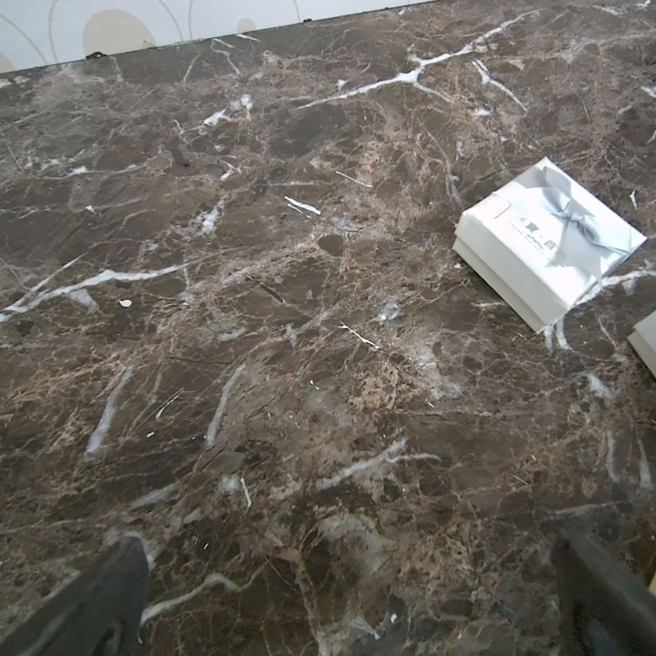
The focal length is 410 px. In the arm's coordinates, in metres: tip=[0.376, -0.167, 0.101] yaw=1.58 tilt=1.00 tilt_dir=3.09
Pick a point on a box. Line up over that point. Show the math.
Box: pixel (542, 240)
Going straight down, the gripper lands at: (332, 568)
Offset right in the picture: about 0.108 m
Offset up in the picture: about 0.142 m
Picture right, in the arm's axes = (cos(yaw), sin(yaw)) = (cos(1.58), sin(1.58)) = (-0.009, 1.000)
Picture up, in the arm's axes = (-sin(yaw), cos(yaw)) = (-1.000, -0.009)
Move = offset right * picture right + offset up * picture up = 0.108 * (-0.009, 1.000) + 0.142 * (-1.000, -0.009) = (-0.143, 0.107) m
Target = tip + move = (0.376, -0.167) + (-0.143, 0.107) = (0.233, -0.060) m
Length of the move = sqrt((-0.143)^2 + 0.107^2) = 0.179 m
Lined up already (within 0.02 m)? 0.179 >= 0.02, so no
